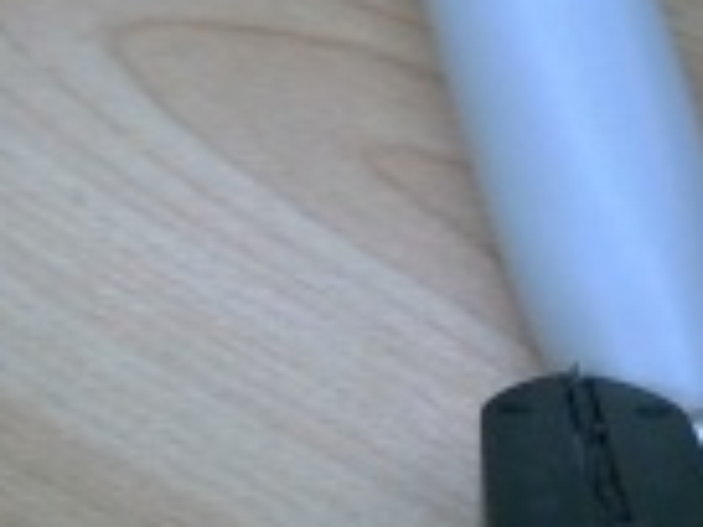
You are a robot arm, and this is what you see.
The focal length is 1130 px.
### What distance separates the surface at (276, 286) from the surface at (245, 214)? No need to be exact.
Roughly 0.01 m

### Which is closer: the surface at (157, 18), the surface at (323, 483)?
The surface at (323, 483)

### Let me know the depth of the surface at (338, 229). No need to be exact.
Roughly 0.14 m

